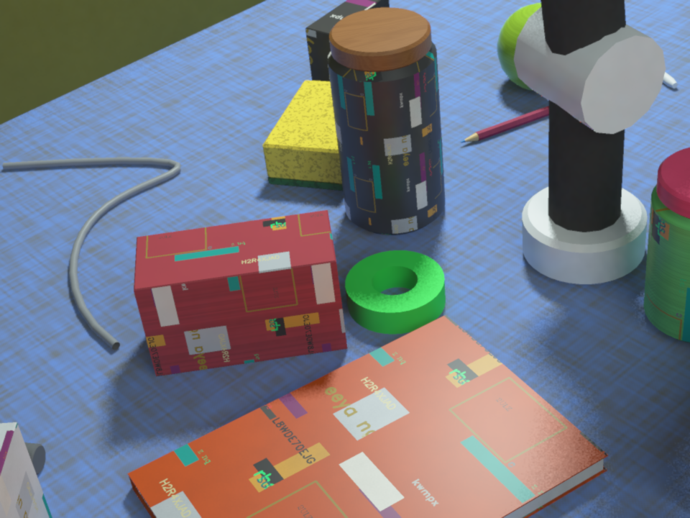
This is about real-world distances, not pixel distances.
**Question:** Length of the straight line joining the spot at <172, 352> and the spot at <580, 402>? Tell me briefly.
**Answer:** 26.4 centimeters or so.

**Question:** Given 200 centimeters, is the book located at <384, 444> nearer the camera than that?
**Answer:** Yes.

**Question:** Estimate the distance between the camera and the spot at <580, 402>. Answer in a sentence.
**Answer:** It's about 74.0 centimeters away.

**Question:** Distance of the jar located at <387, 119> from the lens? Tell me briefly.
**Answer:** Somewhere near 82.9 centimeters.

